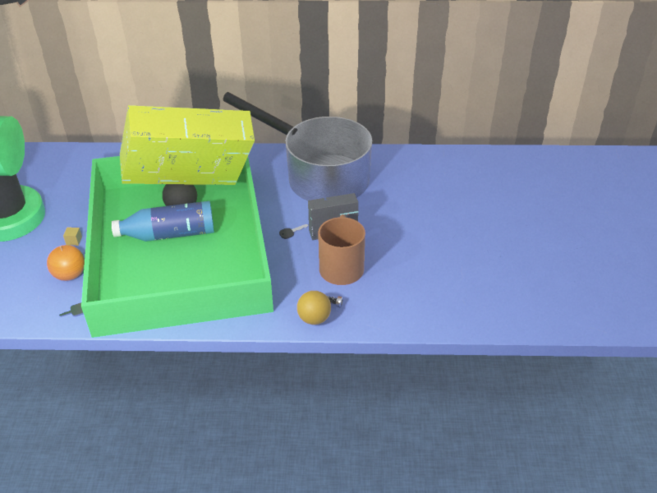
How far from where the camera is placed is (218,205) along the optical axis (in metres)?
1.50

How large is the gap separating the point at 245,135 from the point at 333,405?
116.7 cm

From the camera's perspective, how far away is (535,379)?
7.706ft

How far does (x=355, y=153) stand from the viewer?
158.7 cm

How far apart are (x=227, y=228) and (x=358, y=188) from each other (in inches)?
10.56

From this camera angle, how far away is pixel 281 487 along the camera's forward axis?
6.841 feet

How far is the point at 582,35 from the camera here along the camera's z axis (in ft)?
5.55

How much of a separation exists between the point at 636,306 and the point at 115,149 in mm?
1085

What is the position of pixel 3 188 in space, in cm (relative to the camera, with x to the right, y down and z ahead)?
(-59.0, -10.5, 138.6)

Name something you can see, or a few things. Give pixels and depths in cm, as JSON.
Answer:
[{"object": "box", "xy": [330, 210], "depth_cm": 138.3}, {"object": "pot", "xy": [320, 149], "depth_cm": 160.5}]

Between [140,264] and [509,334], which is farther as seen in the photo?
[140,264]

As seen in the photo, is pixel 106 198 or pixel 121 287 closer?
pixel 121 287

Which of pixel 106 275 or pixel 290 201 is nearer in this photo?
pixel 106 275

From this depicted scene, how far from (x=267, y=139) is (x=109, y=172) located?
494 mm

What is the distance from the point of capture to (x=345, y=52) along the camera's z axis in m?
1.73

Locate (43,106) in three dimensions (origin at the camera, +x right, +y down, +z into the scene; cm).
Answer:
(-68.9, -33.9, 184.8)

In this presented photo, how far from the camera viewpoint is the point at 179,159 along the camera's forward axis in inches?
53.53

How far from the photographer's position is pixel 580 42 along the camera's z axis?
1702 millimetres
